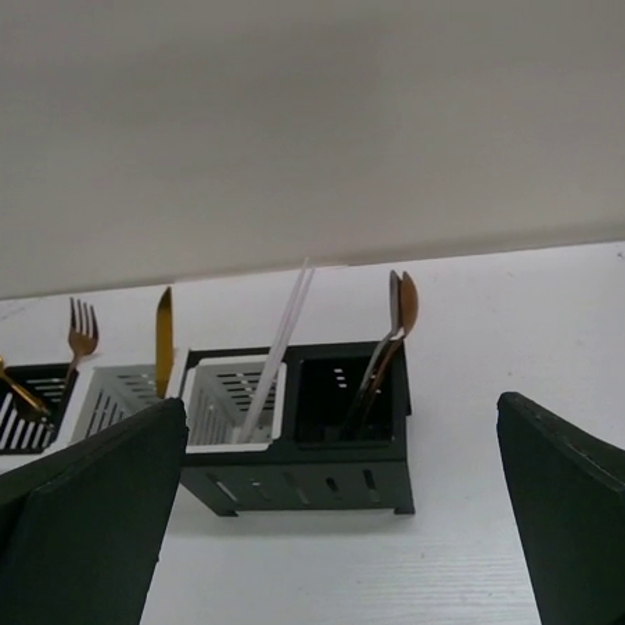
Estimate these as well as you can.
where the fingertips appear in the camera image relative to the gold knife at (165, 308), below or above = below
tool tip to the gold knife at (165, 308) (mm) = 338
